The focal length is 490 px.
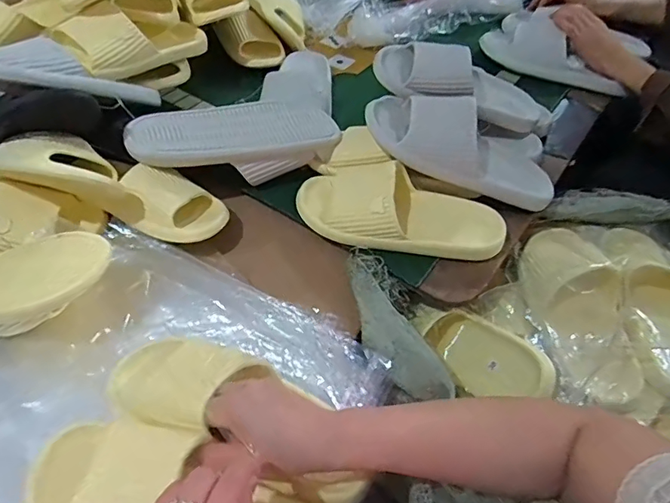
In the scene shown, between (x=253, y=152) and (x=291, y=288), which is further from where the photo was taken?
(x=253, y=152)

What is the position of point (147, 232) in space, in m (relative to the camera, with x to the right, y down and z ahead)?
(-0.234, -0.024, 0.605)

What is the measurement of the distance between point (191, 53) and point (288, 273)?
412 millimetres

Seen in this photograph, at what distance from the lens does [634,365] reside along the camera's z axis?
1.776ft

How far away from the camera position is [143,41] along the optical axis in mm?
665

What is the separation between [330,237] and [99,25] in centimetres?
42.5

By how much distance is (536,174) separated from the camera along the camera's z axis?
2.247 ft

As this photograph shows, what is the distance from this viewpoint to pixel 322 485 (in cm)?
41.6

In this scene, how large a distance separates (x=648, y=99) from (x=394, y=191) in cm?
55.5

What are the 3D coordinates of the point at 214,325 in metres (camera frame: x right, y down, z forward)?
(-0.133, 0.082, 0.535)

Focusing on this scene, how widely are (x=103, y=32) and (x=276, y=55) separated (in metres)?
0.335

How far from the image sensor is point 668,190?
98.5cm

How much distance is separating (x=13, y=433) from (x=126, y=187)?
285mm

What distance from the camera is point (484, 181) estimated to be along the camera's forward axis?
641mm

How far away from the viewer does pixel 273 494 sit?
40.3 centimetres

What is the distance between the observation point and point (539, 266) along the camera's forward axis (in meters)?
0.635

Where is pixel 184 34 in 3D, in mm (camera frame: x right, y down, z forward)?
(-242, -348, 778)

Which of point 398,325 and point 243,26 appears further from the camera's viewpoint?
point 243,26

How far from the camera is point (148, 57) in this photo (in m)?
0.682

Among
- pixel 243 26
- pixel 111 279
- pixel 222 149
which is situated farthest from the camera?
pixel 243 26

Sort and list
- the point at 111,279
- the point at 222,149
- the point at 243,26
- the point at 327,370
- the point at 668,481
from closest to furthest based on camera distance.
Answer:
the point at 668,481, the point at 327,370, the point at 111,279, the point at 222,149, the point at 243,26

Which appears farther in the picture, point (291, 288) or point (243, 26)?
point (243, 26)

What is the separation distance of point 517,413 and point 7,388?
478 mm
